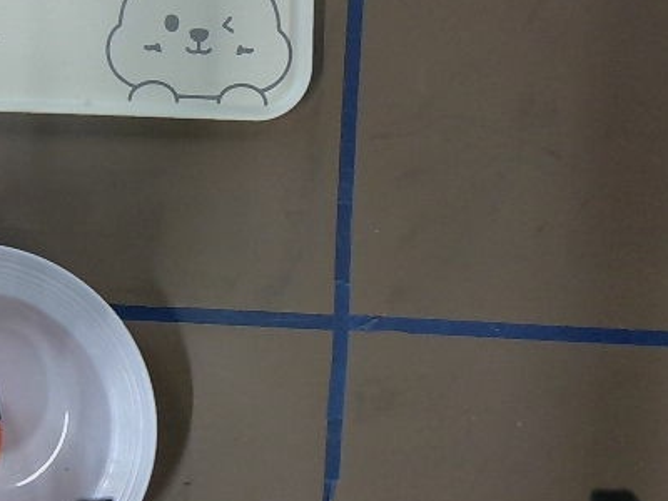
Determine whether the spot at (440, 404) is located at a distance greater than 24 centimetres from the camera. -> Yes.
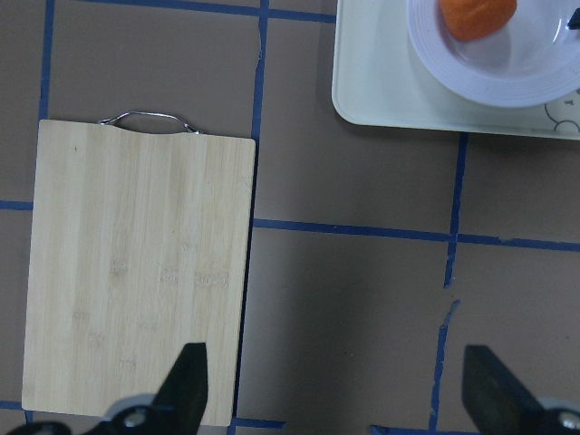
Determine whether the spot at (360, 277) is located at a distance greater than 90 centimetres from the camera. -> No.
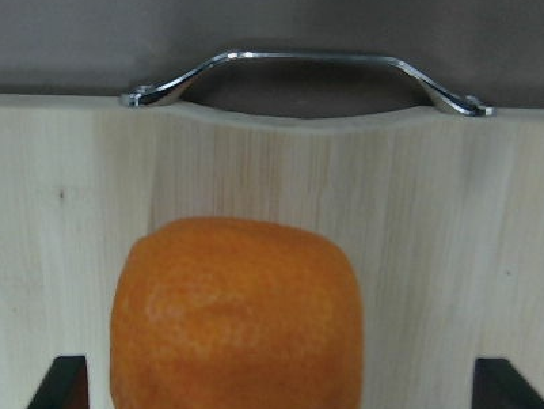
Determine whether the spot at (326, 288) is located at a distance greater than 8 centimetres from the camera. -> Yes.
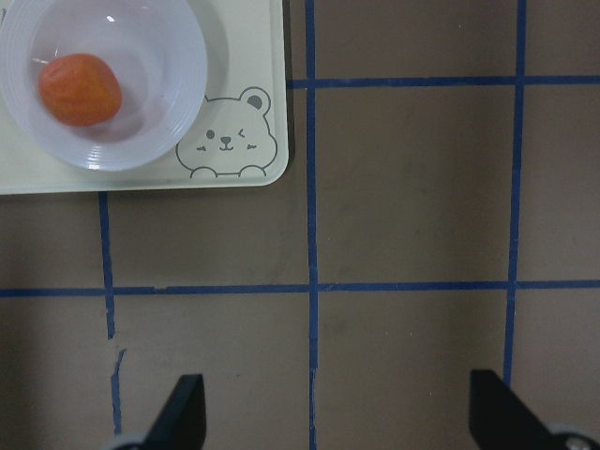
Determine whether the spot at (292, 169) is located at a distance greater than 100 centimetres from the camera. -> No.
